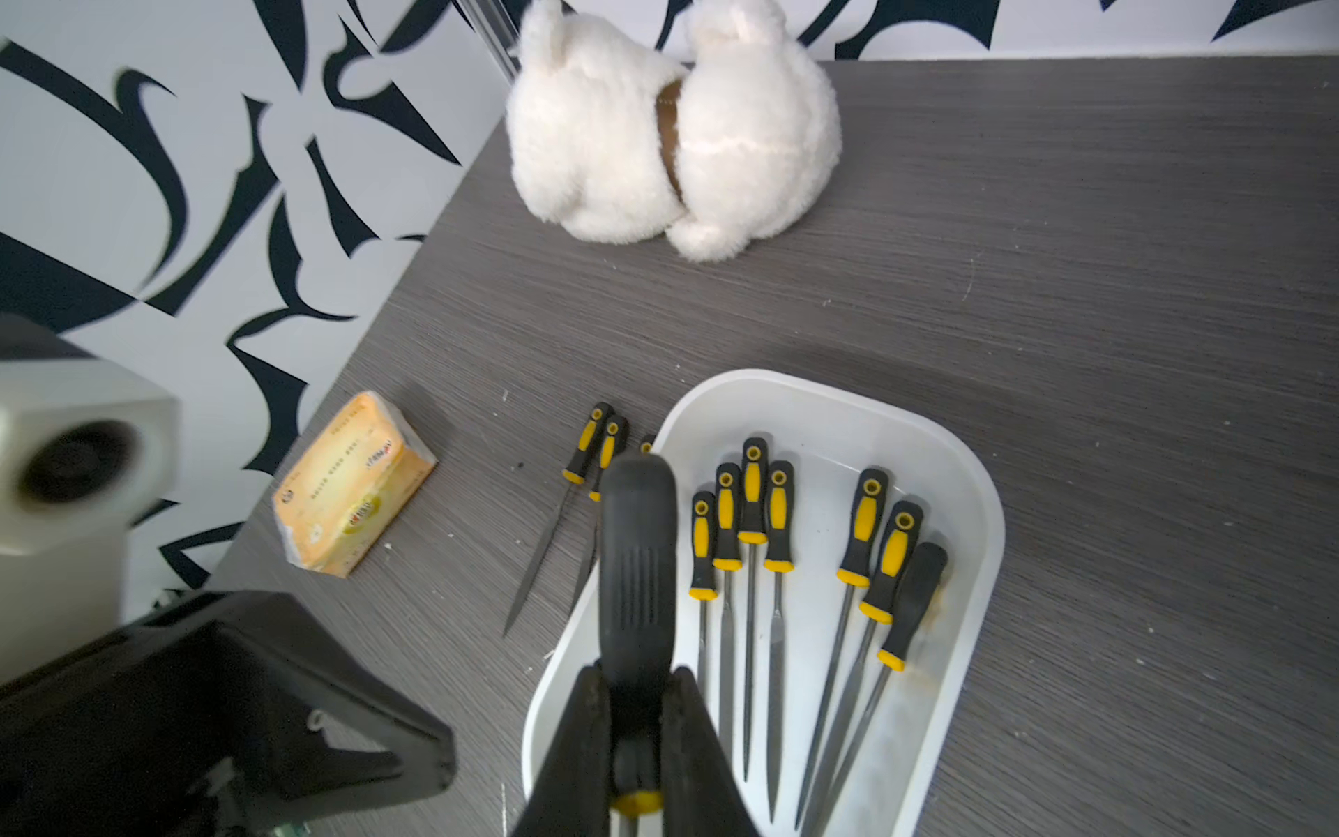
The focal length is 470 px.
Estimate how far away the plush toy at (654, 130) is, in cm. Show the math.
Real size ≈ 22.3 cm
Edge pixels: (507, 130), (840, 130)
Apparent size = 840 - 507 = 333 px
Depth = focal length * real size / apparent size = 470 * 22.3 / 333 = 31.5 cm
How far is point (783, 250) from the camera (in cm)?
35.9
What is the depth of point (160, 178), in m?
0.42
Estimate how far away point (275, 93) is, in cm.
46.4
